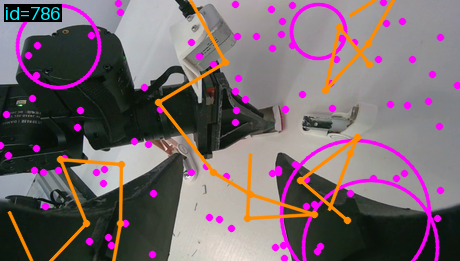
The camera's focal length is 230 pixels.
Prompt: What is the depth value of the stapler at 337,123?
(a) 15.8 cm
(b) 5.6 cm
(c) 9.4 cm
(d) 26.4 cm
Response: (d) 26.4 cm

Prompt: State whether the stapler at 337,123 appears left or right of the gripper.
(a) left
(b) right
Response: (b) right

